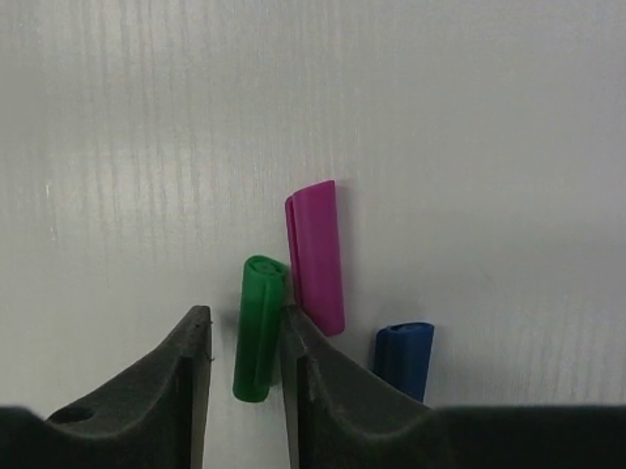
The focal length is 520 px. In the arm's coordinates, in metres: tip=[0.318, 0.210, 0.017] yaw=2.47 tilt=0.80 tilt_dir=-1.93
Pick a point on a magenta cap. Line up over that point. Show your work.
Magenta cap: pixel (311, 208)
Going straight down, the gripper lands at: (245, 316)
Error right in the image ≈ 0.019 m
Error up in the image ≈ 0.032 m
Image right, in the arm's axes = (cos(yaw), sin(yaw)) = (cos(2.47), sin(2.47)) = (-0.783, 0.622)
Image up, in the arm's axes = (-sin(yaw), cos(yaw)) = (-0.622, -0.783)
Move = error right × image right + error up × image up = 0.019 × (-0.783, 0.622) + 0.032 × (-0.622, -0.783) = (-0.035, -0.013) m
Target = tip + move = (0.318, 0.210) + (-0.035, -0.013) = (0.283, 0.197) m
Length of the move = √((-0.035)² + (-0.013)²) = 0.037 m
Lined up before the move (within 0.02 m)? 0.037 ≥ 0.02, so no
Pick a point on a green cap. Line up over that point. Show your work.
Green cap: pixel (264, 274)
Going straight down, the gripper lands at: (245, 316)
Error right in the image ≈ 0.007 m
Error up in the image ≈ 0.013 m
Image right, in the arm's axes = (cos(yaw), sin(yaw)) = (cos(2.47), sin(2.47)) = (-0.783, 0.622)
Image up, in the arm's axes = (-sin(yaw), cos(yaw)) = (-0.622, -0.783)
Move = error right × image right + error up × image up = 0.007 × (-0.783, 0.622) + 0.013 × (-0.622, -0.783) = (-0.014, -0.006) m
Target = tip + move = (0.318, 0.210) + (-0.014, -0.006) = (0.304, 0.204) m
Length of the move = √((-0.014)² + (-0.006)²) = 0.015 m
Lined up before the move (within 0.02 m)? 0.015 < 0.02, so yes
